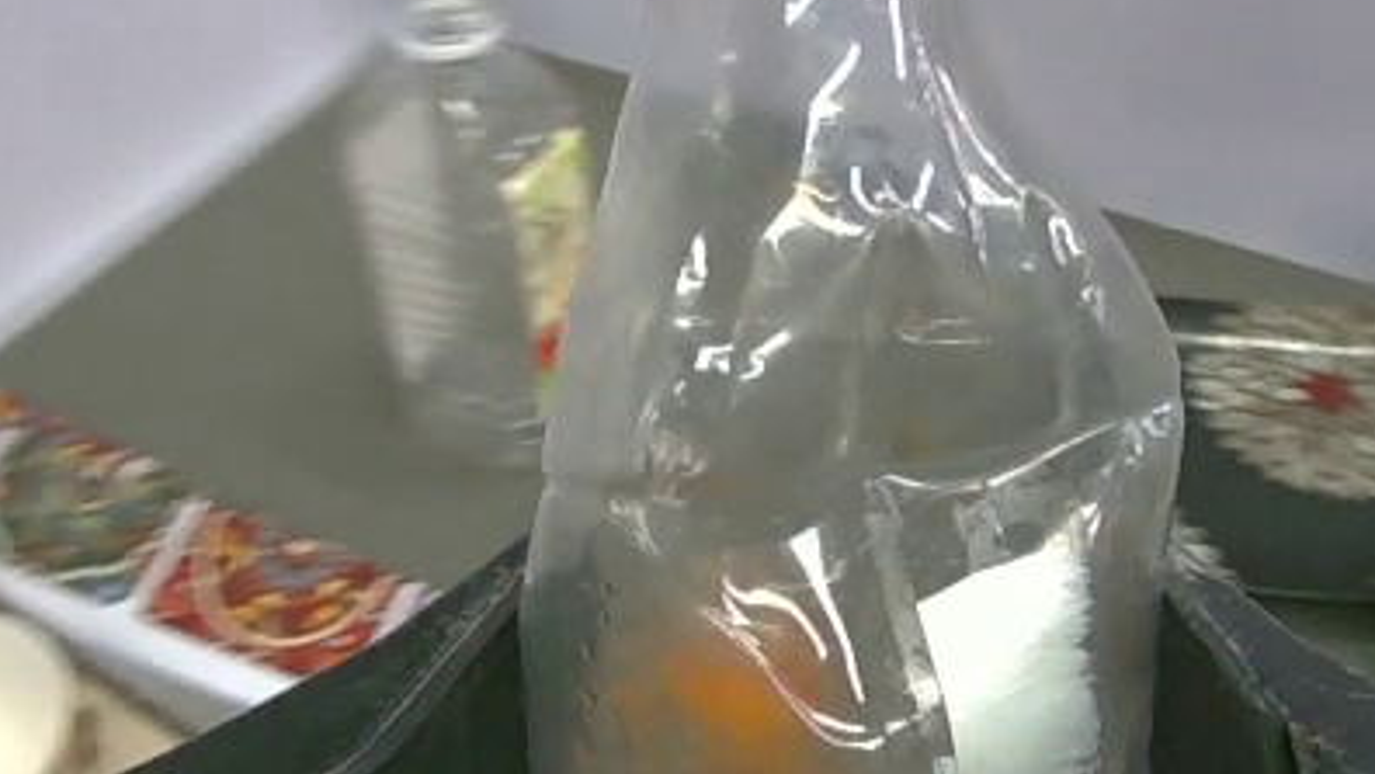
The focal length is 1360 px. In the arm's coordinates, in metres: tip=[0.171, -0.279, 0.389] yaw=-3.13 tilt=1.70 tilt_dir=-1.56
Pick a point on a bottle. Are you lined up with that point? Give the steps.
Bottle: at (842, 598)
Spot straight below the gripper: (846, 565)
Gap right in the image ≈ 0.000 m
Gap up in the image ≈ -0.032 m
Image right, in the arm's axes = (cos(yaw), sin(yaw)) = (cos(-3.13), sin(-3.13)) = (-1.000, -0.012)
Image up, in the arm's axes = (-sin(yaw), cos(yaw)) = (0.012, -1.000)
Move = gap right × image right + gap up × image up = 0.000 × (-1.000, -0.012) + (-0.032) × (0.012, -1.000) = (0.000, 0.032) m
New position = tip + move = (0.171, -0.279) + (0.000, 0.032) = (0.171, -0.247) m
Length of the move = √(0.000² + 0.032²) = 0.032 m
Lined up (within 0.02 m)? 0.032 ≥ 0.02, so no
